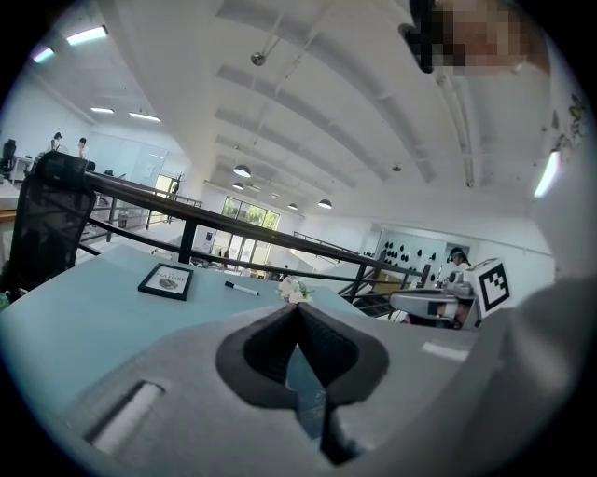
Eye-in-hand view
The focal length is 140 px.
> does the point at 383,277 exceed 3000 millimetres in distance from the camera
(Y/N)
Y.
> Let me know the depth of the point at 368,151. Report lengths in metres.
3.292 metres.
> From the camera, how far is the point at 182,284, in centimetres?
It's roughly 38.1 centimetres from the lens.
